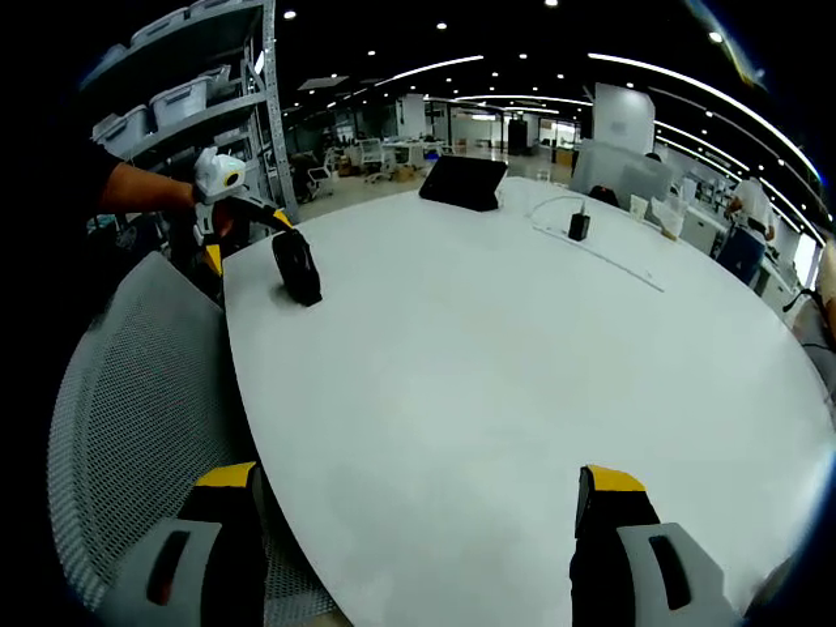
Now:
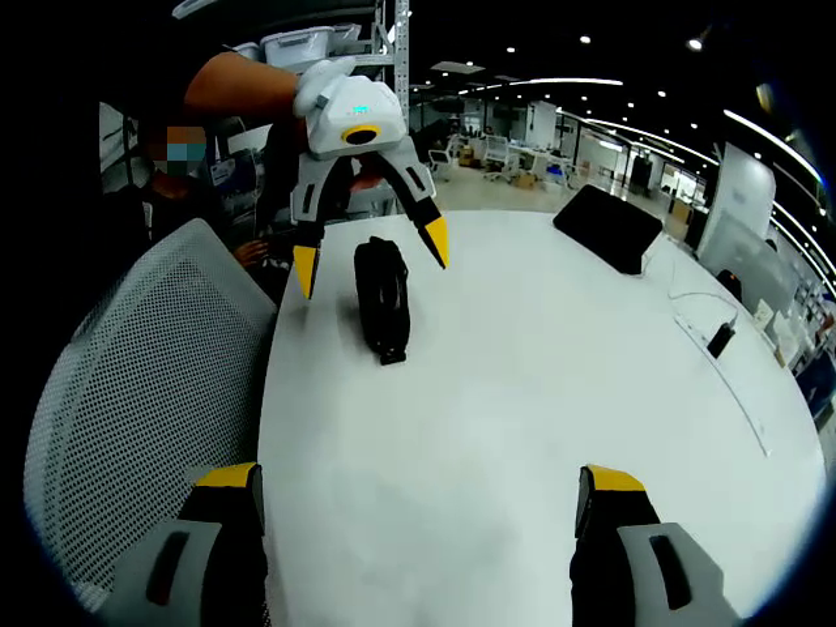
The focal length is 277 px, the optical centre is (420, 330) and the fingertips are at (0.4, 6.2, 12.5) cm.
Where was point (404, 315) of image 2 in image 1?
[314, 273]
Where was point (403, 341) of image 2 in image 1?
[317, 287]
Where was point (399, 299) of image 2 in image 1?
[307, 261]
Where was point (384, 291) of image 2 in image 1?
[297, 256]
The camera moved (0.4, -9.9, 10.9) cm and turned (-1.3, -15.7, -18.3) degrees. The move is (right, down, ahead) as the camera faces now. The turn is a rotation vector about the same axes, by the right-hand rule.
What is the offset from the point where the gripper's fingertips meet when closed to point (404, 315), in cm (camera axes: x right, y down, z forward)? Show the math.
Match in image 1: (314, 273)
Lens distortion: too large to triangulate
Depth by eye ≈ 25.1 cm
Right of the camera = (x - centre x) × depth / focal length = (404 - 420) × 25.1 / 277 = -1.4 cm
Down from the camera = (y - centre y) × depth / focal length = (315 - 330) × 25.1 / 277 = -1.4 cm
From the fingertips = (right, down, depth) - fingertips = (-1.4, -1.4, 25.1) - (0.4, 6.2, 12.5) = (-1.8, -7.6, 12.6) cm
Between the fingers? no
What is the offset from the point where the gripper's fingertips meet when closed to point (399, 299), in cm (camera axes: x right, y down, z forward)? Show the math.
Match in image 1: (307, 261)
Lens distortion: too large to triangulate
Depth by eye ≈ 24.7 cm
Right of the camera = (x - centre x) × depth / focal length = (399 - 420) × 24.7 / 277 = -1.9 cm
Down from the camera = (y - centre y) × depth / focal length = (299 - 330) × 24.7 / 277 = -2.8 cm
From the fingertips = (right, down, depth) - fingertips = (-1.9, -2.8, 24.7) - (0.4, 6.2, 12.5) = (-2.3, -9.0, 12.2) cm
Between the fingers? no
